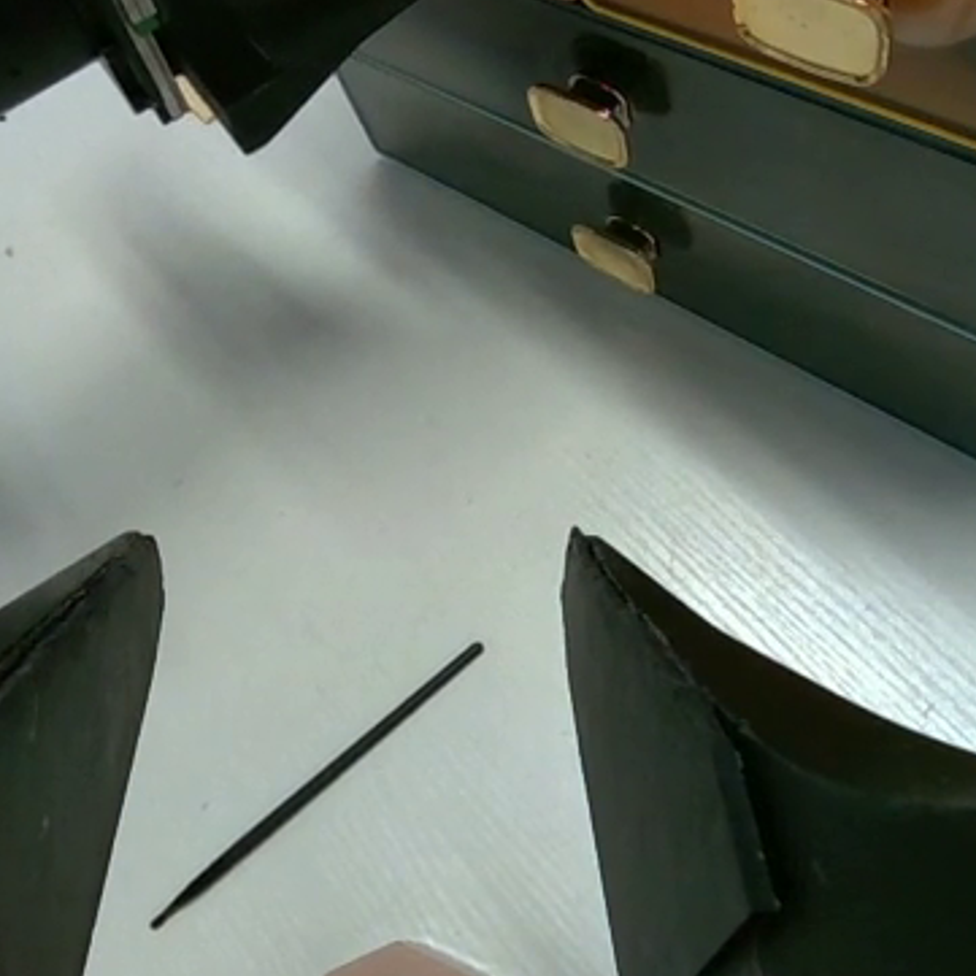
Query: With left and right reversed by mistake, which of the gold knob at pixel (582, 117) or the thin black stick at pixel (401, 712) would be picked as 'the one on the left'?
Result: the gold knob
Query: Picture this frame reflected across its vertical center line. On which side of the thin black stick at pixel (401, 712), right or left, does the gold knob at pixel (582, 117) land?
Result: left
